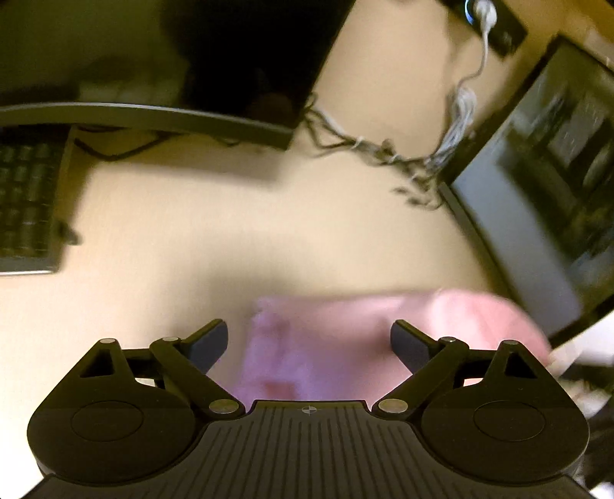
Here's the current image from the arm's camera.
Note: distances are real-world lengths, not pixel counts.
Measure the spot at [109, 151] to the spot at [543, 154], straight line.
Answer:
0.582 m.
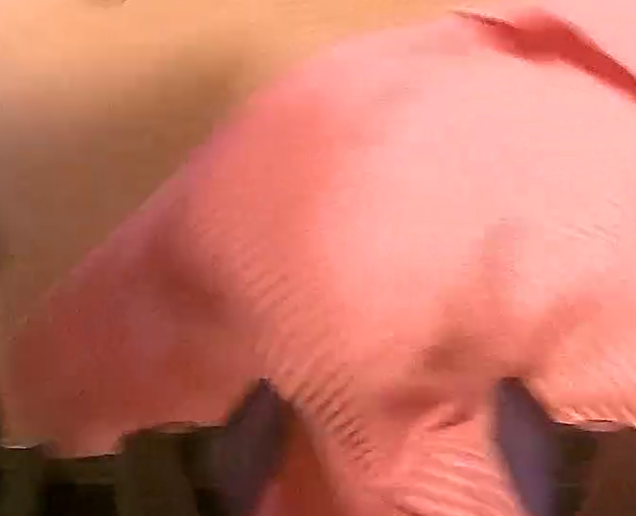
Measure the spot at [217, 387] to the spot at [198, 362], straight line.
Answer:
0.007 m.
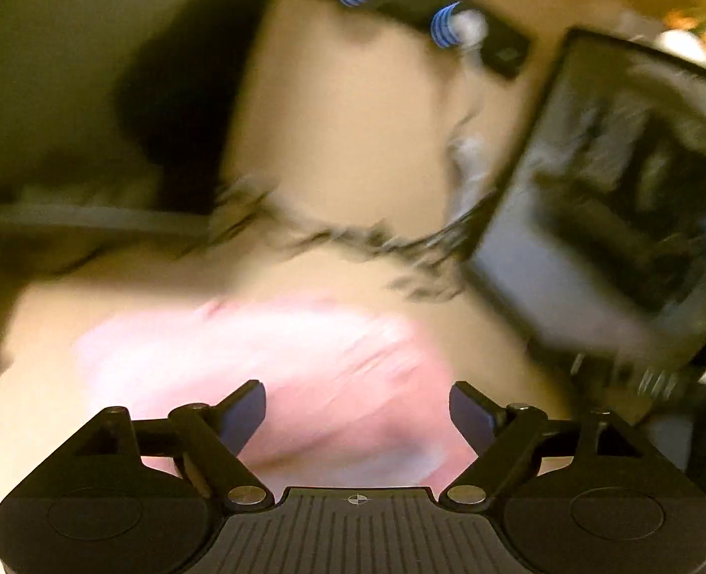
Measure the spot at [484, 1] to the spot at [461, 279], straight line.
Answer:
0.397 m.
